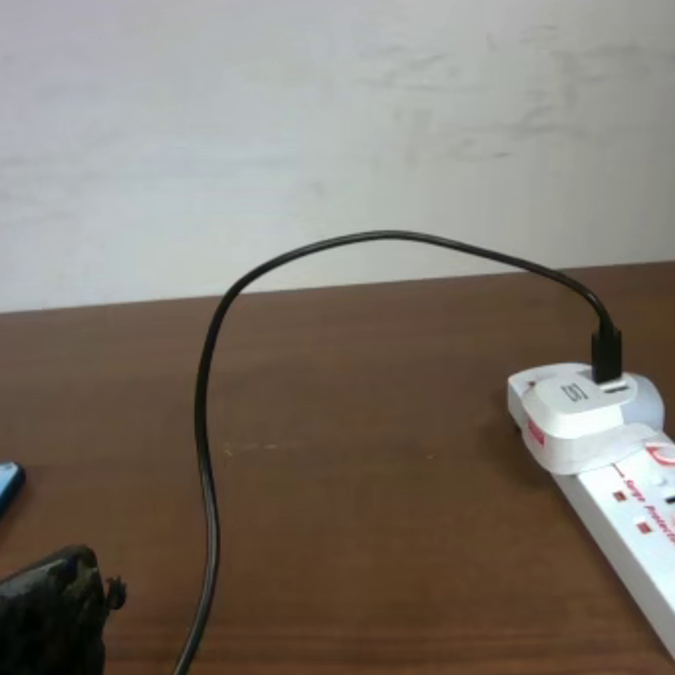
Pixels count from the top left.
The white block at (584,405), left or right of the fingertips, and how much? Give it in mm. No need to be exact. Write numbers in words.
Right by eighty-one millimetres.
The gripper must shift which way to line up with the charger at (207,469), left or right?
Left.
how far ahead along the gripper direction is the charger at (207,469)
Give it in mm. No need to be exact. Write numbers in words.
Two hundred fifty millimetres.
How much more must the gripper move forward for its fingers to be level with the white block at (584,405)? Give it in mm. No need to be exact. Write numbers in words.
Two hundred eight millimetres.
